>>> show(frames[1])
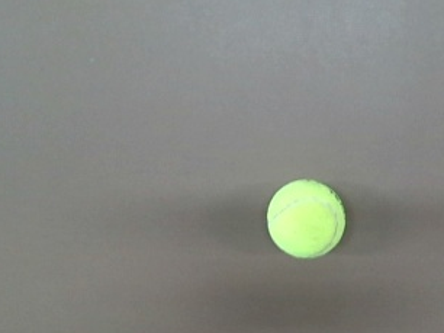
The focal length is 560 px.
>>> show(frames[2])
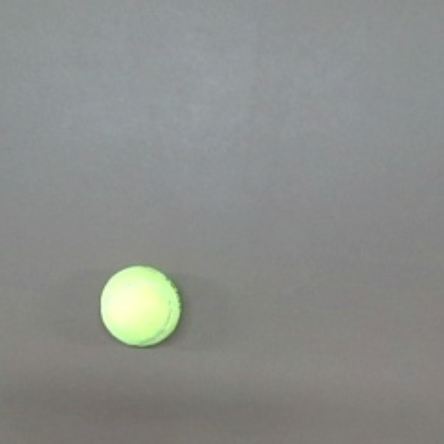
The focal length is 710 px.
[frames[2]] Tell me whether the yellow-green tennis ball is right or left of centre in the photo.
left

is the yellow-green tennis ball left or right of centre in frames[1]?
right

